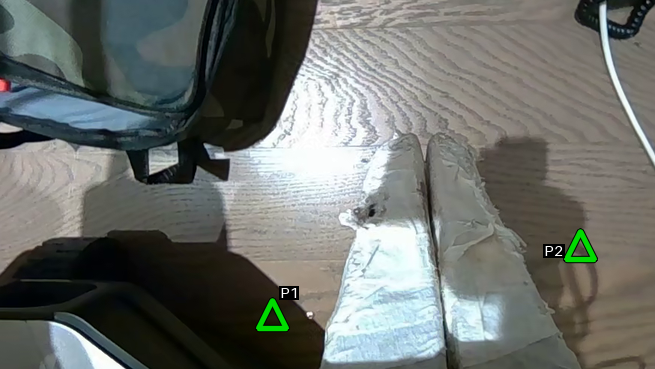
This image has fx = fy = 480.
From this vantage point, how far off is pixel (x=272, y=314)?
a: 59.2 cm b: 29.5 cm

a

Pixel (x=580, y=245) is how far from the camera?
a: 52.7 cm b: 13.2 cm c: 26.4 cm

a

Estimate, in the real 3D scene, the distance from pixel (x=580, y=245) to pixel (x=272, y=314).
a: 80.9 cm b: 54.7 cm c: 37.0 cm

c

